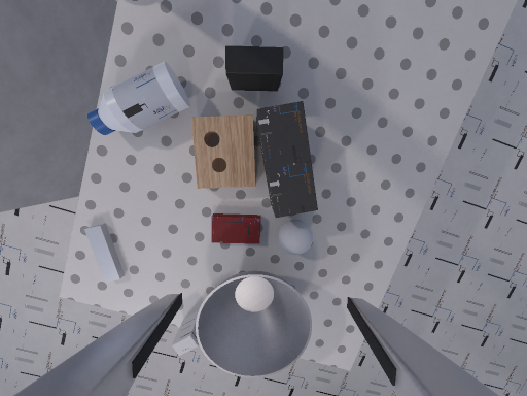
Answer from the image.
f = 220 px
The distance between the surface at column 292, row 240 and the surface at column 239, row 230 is 8.2 centimeters.
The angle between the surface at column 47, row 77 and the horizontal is 90 degrees.
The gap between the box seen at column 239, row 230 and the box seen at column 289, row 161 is 2.2 centimeters.
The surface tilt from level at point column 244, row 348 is 61 degrees.
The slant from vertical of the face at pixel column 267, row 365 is 17 degrees.
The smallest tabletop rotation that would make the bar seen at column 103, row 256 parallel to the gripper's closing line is 76 degrees.
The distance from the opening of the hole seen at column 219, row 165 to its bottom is 1.8 centimeters.
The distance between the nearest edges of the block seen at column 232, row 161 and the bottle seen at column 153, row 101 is 1.4 centimeters.
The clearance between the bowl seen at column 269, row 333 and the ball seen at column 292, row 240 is 3.5 centimeters.
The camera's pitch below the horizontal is 80 degrees.
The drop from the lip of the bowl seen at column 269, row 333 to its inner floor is 7.3 centimeters.
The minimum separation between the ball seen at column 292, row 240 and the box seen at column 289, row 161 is 2.3 centimeters.
